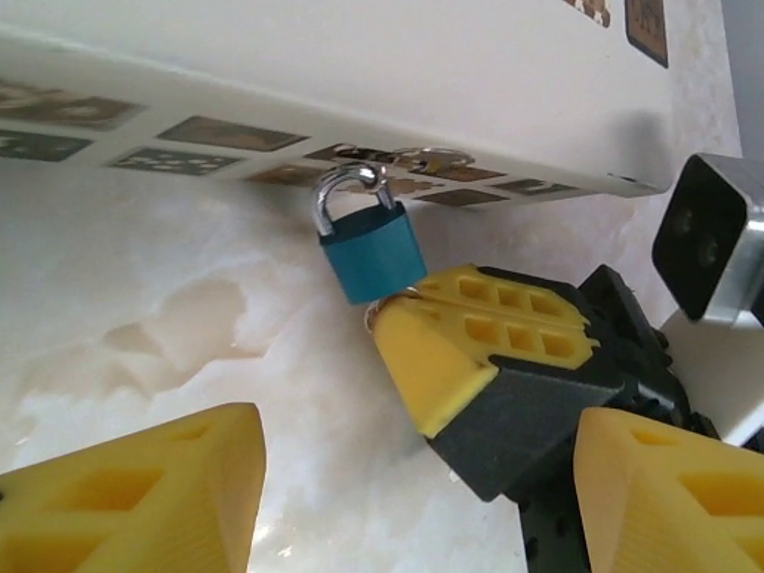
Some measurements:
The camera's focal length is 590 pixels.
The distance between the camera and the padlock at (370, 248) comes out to 0.154 m.
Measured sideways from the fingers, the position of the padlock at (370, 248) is 0.013 m to the left.
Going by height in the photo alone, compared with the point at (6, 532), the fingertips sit higher.
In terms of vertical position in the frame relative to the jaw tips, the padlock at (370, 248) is further up.
